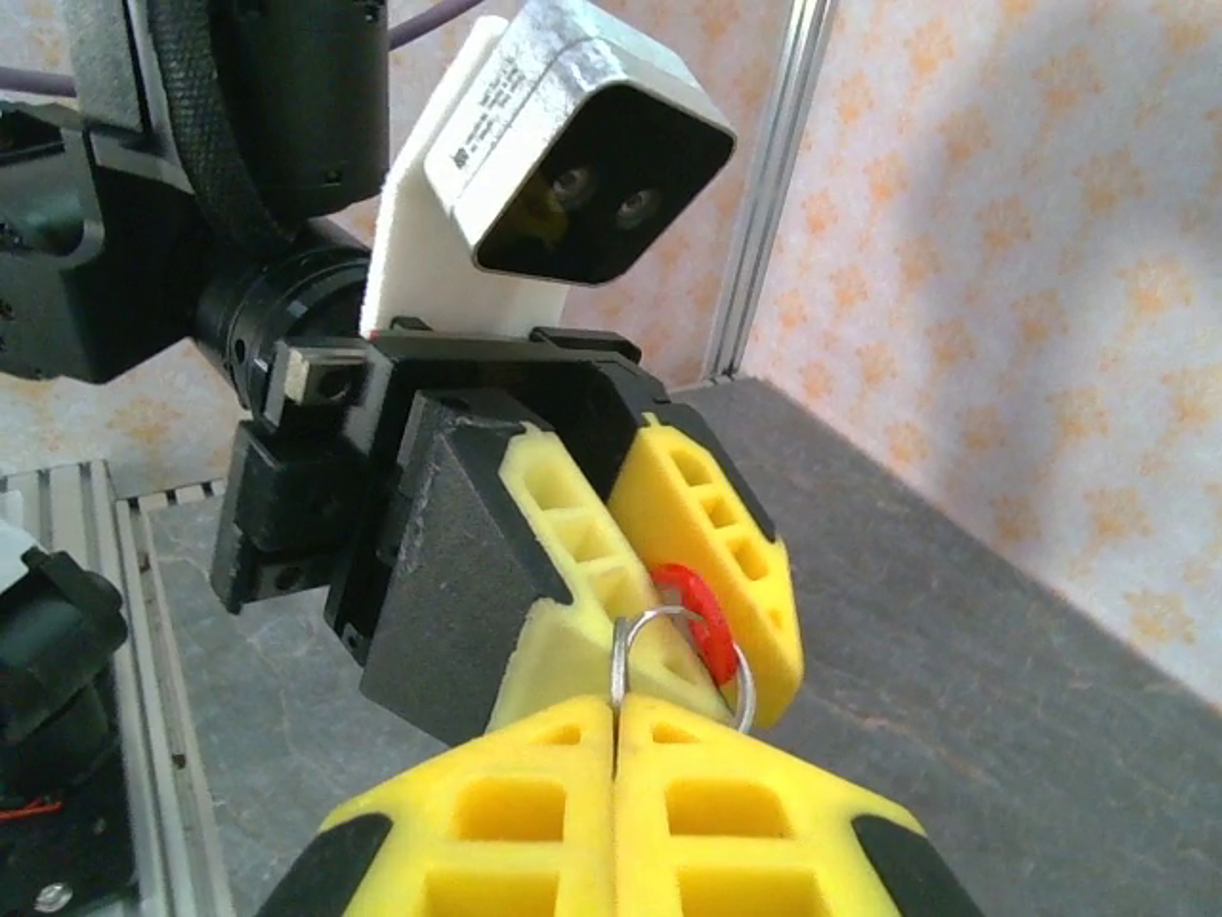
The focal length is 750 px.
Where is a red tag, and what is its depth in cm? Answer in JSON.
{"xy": [711, 631], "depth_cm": 12.8}
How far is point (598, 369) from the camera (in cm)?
17.1
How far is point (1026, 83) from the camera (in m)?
0.653
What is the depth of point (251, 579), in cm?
15.1
